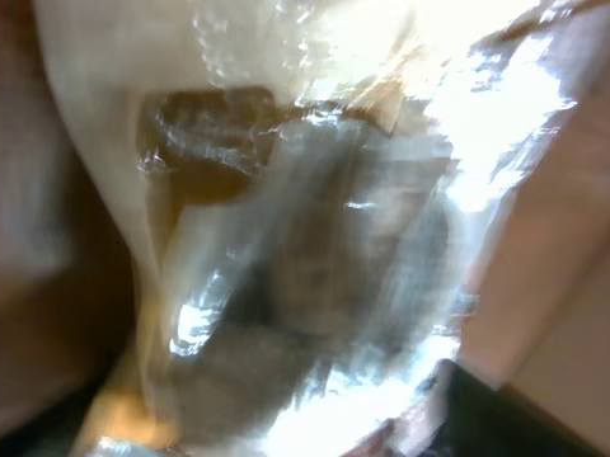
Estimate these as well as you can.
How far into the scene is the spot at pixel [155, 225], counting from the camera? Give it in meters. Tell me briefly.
Along the camera's viewing axis, the spot at pixel [155, 225] is 0.075 meters out.
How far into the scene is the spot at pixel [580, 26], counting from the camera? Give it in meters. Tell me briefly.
Along the camera's viewing axis, the spot at pixel [580, 26] is 0.153 meters out.
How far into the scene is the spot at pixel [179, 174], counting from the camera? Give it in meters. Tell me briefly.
Along the camera's viewing axis, the spot at pixel [179, 174] is 0.075 meters out.
